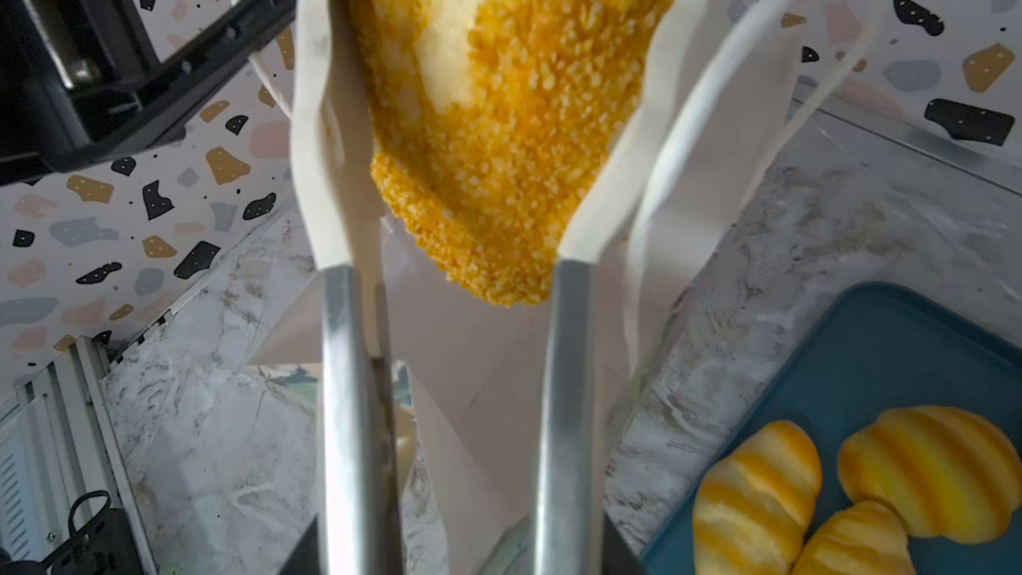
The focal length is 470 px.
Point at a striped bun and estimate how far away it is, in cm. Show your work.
Pixel: (932, 461)
Opposite edges: (903, 524), (969, 411)
Size in pixels = sqrt((969 - 903)**2 + (524 - 411)**2) = 131 px
Actual size ~ 7.6 cm
Depth = focal length * actual size / size in pixels = 470 * 7.6 / 131 = 27.3 cm
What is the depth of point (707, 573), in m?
0.292
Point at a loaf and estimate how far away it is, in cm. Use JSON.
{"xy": [759, 490], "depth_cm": 30.1}
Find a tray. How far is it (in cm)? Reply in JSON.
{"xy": [961, 367], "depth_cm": 32.7}
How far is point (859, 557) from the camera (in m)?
0.264
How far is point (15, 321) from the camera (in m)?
0.515
